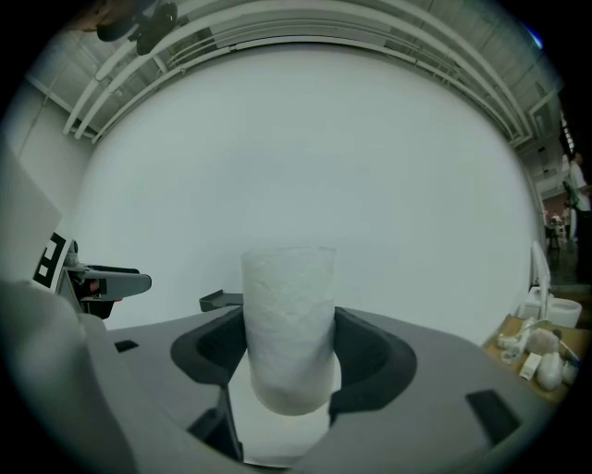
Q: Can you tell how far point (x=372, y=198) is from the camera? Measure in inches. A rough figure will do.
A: 12 inches
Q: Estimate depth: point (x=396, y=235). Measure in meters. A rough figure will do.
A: 0.30 meters
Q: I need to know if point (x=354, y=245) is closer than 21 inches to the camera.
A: yes
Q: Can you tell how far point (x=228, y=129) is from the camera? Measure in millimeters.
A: 358 millimeters
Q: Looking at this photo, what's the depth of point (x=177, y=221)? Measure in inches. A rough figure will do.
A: 13 inches
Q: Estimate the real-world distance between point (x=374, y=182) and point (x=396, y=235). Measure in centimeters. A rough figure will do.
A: 15 centimeters
